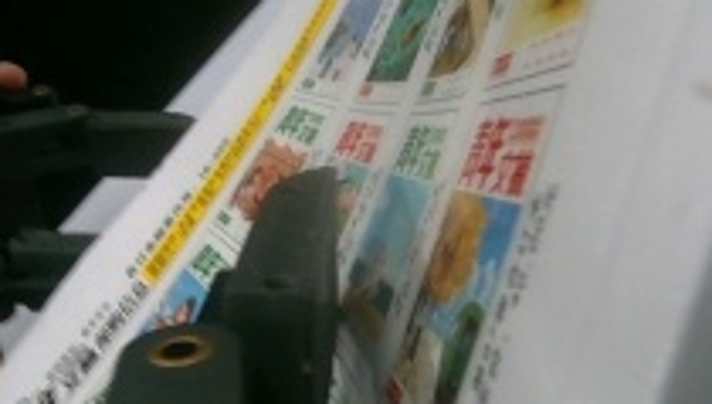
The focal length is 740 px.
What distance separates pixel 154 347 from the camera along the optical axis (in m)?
0.079

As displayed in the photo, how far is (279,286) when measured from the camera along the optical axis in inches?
3.45

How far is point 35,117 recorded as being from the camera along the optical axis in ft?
0.845

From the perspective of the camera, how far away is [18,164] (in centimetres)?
25.4

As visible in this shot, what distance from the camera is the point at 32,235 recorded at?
0.220 meters

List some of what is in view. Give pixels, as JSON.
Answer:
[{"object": "white book", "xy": [683, 110]}]

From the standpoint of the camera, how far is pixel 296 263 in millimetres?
92

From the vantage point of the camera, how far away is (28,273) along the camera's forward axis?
0.215 meters
